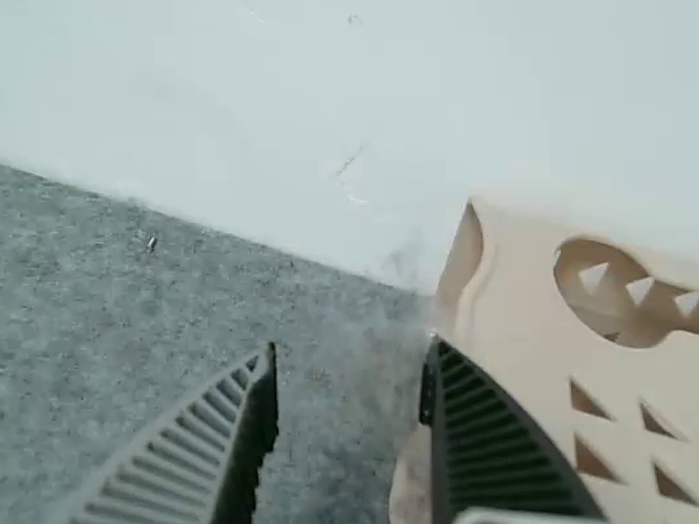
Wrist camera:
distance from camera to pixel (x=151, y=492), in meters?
0.084 m
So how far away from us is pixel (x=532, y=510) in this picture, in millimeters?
82 mm
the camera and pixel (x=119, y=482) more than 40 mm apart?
yes
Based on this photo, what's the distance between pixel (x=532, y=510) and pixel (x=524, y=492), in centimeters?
0.3 cm
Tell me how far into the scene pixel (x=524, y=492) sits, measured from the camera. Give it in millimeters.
84 mm
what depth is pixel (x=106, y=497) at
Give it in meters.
0.084 m
